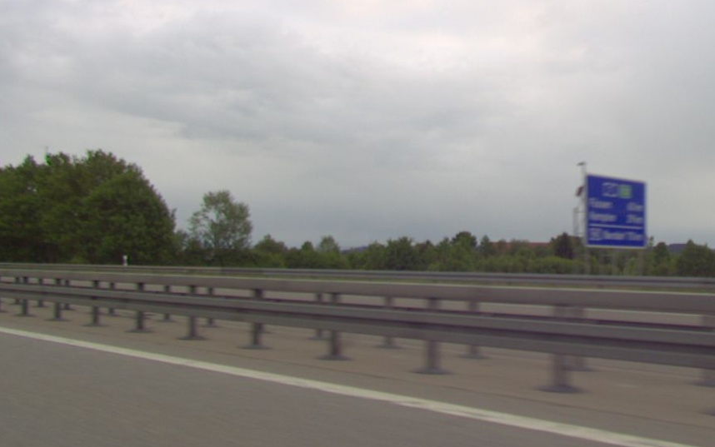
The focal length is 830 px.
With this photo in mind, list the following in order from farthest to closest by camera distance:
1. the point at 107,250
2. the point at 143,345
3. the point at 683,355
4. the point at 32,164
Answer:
1. the point at 32,164
2. the point at 107,250
3. the point at 143,345
4. the point at 683,355

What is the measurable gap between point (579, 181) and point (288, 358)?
18707mm

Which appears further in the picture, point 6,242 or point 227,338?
point 6,242

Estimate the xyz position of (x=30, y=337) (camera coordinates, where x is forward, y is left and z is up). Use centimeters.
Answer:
(1615, 565, -198)

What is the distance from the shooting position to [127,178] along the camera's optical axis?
67646 millimetres

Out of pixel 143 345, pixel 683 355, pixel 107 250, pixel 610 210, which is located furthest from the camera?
pixel 107 250

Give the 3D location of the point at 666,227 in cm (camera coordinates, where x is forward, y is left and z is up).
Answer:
(2970, -1154, -12)

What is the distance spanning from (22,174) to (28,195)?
240 centimetres

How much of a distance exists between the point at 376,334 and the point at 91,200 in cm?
6064

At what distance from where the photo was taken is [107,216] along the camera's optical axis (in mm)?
67087

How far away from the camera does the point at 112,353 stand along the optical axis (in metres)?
13.1

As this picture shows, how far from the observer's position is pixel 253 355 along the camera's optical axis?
41.7 ft

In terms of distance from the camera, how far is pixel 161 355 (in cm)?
1257

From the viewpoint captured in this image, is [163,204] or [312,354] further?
[163,204]

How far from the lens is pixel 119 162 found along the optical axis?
77239 mm

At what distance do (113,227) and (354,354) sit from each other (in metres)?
56.3

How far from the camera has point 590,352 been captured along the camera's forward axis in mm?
7759

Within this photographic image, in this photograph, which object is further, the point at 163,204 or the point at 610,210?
the point at 163,204

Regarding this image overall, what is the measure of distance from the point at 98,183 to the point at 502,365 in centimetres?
6745

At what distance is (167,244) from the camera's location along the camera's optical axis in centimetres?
6817

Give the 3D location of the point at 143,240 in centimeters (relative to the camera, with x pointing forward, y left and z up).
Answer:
(6748, 1571, -127)

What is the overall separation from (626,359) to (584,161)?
22.1 meters

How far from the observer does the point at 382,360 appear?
12.3 metres
